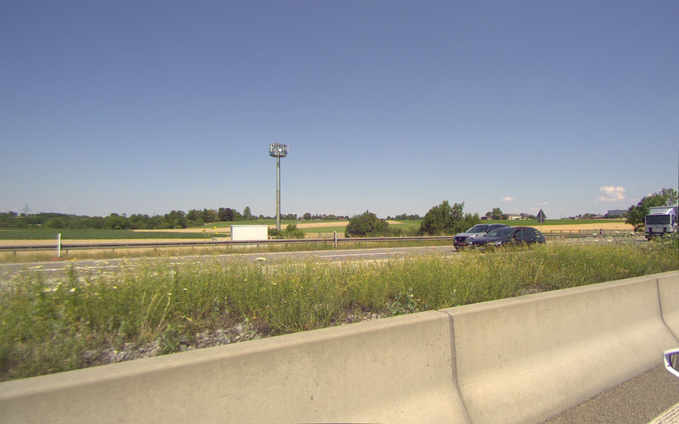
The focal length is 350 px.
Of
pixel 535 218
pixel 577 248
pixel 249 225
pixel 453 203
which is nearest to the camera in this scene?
pixel 577 248

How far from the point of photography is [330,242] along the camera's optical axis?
2537 cm

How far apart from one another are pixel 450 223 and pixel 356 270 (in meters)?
59.6

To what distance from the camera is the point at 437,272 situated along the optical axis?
351 centimetres

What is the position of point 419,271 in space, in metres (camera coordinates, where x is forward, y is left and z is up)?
(3.81, -0.85, -0.60)

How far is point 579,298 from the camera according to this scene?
3.35 m

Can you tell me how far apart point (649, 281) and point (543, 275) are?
140 cm

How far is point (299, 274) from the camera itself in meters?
3.61

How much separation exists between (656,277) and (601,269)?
737 mm

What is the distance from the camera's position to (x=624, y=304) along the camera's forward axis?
377 centimetres

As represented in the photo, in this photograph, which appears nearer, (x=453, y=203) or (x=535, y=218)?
(x=535, y=218)

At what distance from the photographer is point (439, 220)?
60.1 m

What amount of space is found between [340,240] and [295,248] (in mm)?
3949

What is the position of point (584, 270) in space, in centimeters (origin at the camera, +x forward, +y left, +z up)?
(495, -345, -76)

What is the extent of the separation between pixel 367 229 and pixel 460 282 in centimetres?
7103

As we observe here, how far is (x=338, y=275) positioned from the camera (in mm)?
3754

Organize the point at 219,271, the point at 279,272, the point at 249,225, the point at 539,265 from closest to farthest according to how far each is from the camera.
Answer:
the point at 219,271 → the point at 279,272 → the point at 539,265 → the point at 249,225

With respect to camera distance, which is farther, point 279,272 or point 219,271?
point 279,272

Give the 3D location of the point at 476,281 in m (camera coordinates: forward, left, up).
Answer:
(3.61, -1.40, -0.67)

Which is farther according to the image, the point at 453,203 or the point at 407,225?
the point at 407,225

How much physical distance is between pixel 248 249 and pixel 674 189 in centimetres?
7875

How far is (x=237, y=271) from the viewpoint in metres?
3.91

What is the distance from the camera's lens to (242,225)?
24400mm
